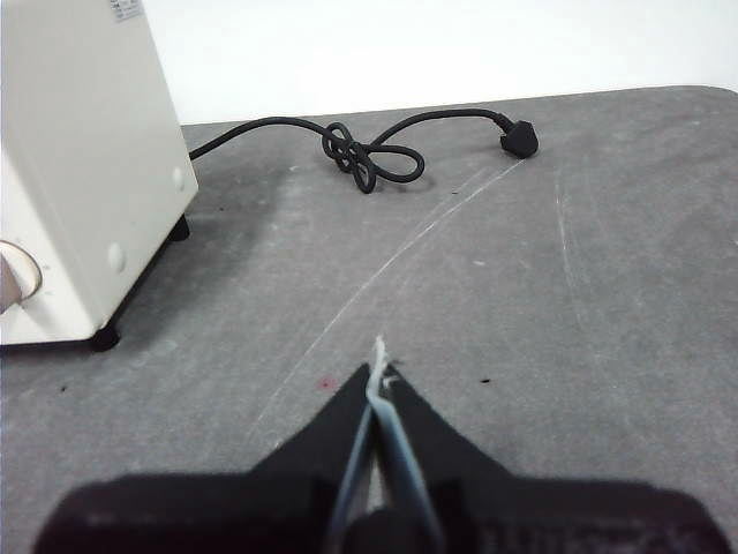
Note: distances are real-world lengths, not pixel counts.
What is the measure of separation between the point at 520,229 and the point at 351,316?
0.539 feet

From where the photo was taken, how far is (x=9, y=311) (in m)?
0.28

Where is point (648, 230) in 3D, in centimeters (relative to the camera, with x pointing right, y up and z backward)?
(20.4, 3.4, -39.5)

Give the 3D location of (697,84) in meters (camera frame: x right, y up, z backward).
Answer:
(0.418, 0.250, -0.683)

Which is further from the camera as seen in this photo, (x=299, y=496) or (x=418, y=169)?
(x=418, y=169)

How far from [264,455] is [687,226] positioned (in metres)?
0.34

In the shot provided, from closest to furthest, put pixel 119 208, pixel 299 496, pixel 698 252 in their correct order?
pixel 299 496 < pixel 119 208 < pixel 698 252

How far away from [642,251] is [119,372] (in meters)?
0.36

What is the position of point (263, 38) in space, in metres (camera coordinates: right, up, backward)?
(-0.146, 0.302, -0.667)

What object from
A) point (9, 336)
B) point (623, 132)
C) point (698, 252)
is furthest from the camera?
point (623, 132)

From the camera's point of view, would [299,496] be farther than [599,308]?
No

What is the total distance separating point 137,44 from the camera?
372 mm

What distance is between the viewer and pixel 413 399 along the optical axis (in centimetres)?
10.6

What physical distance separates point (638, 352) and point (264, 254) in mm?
278

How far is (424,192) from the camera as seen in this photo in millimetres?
495

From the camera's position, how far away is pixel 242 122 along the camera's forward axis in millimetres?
725

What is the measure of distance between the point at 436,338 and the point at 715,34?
0.61 metres

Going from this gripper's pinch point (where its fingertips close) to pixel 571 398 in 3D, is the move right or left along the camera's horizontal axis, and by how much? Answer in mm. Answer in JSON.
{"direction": "right", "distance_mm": 99}

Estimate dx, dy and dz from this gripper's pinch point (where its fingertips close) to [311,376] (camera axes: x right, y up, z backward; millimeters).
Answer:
(-38, -33, -167)

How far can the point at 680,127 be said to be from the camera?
22.05 inches

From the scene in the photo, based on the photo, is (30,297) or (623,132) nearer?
(30,297)

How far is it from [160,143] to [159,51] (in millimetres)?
356

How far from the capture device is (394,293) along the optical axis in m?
0.36

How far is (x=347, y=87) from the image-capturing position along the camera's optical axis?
0.70 metres

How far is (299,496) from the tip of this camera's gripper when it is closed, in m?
0.08

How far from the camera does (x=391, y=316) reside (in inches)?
13.40

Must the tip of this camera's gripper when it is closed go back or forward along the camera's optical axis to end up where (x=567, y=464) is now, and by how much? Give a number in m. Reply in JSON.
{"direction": "forward", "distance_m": 0.104}
